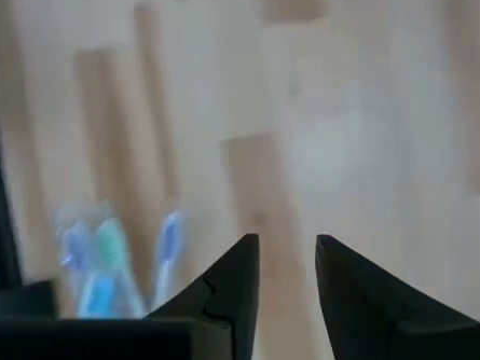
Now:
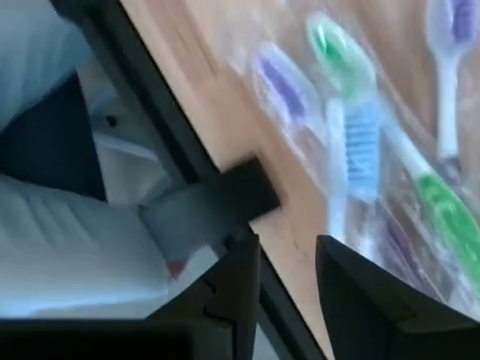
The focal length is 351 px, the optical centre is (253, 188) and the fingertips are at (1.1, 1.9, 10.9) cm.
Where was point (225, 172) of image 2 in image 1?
[26, 287]
